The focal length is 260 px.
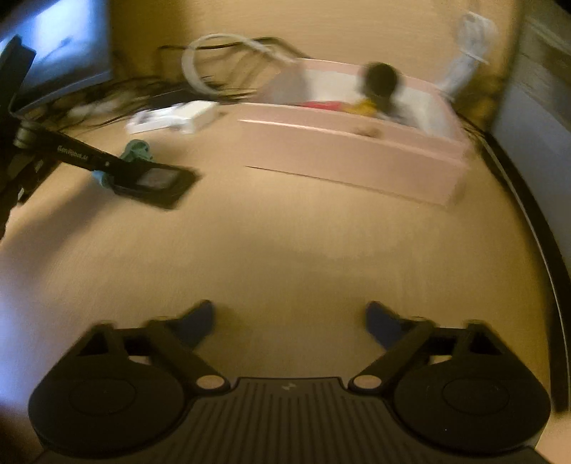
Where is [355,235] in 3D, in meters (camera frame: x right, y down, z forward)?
(0.051, -0.005, 0.203)

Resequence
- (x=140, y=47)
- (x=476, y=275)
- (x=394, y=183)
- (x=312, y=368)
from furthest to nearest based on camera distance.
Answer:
(x=140, y=47) > (x=394, y=183) > (x=476, y=275) > (x=312, y=368)

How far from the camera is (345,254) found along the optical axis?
191 millimetres

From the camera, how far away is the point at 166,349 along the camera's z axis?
0.065 m

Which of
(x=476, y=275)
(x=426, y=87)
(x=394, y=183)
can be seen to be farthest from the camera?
(x=426, y=87)

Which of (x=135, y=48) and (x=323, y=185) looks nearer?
(x=323, y=185)

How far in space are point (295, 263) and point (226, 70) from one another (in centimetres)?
38.3

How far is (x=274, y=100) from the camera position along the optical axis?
0.865ft

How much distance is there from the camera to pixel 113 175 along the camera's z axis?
0.228 meters

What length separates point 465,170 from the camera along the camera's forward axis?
0.187 metres

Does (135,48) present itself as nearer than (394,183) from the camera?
No

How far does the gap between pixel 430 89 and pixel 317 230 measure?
283 millimetres

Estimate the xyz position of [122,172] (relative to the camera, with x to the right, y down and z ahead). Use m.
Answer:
(-0.173, -0.072, 0.233)

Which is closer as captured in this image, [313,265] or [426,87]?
[313,265]

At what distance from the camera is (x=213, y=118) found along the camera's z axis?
1.080ft

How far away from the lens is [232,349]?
5.81 inches

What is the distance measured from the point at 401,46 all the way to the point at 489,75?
149 mm

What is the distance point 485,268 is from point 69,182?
0.474m

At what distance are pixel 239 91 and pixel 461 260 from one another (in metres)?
0.407

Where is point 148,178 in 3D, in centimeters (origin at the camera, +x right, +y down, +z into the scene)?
(-13.6, -6.1, 22.9)

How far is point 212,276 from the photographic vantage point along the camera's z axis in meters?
0.180

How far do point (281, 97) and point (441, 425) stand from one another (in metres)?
0.322

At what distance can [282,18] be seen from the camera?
0.980 ft
